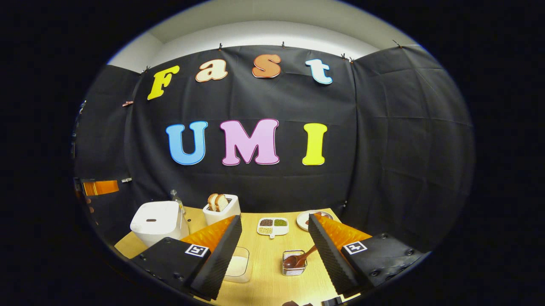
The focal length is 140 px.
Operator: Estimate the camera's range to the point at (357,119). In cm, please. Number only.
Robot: 87.7
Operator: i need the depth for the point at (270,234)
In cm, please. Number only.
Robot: 54.1
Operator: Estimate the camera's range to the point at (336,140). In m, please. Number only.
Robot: 0.889
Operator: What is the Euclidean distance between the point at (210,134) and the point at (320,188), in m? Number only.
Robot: 0.851
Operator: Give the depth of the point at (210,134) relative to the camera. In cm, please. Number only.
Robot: 74.9
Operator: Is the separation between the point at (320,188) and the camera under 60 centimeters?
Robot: nope
